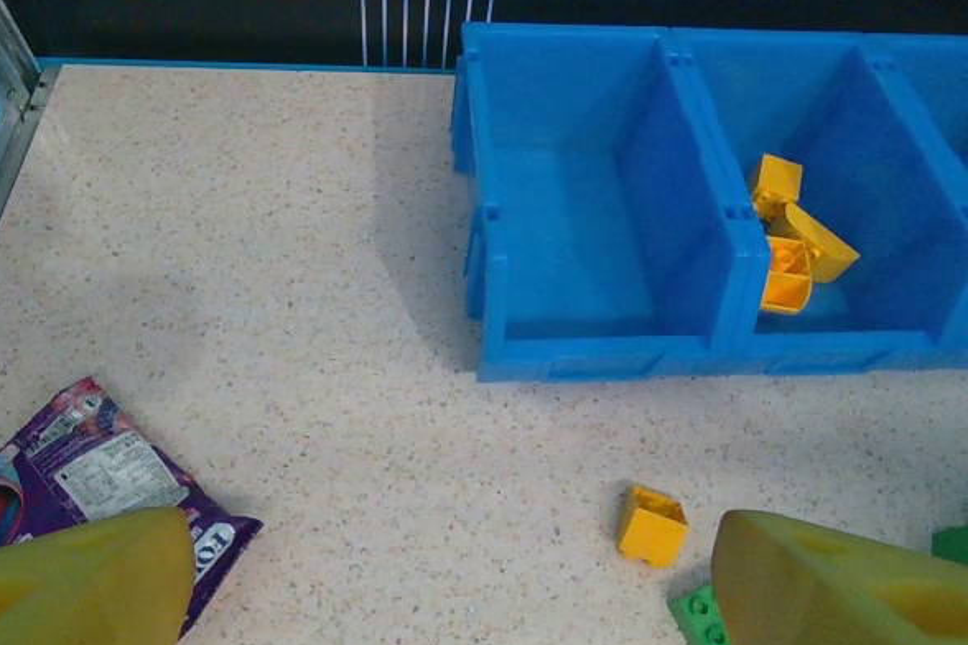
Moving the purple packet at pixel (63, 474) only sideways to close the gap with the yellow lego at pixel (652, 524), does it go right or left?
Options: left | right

right

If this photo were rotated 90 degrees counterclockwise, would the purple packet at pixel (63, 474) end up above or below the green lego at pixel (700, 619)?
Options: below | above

below

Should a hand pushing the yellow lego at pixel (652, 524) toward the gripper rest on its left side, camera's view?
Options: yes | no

no

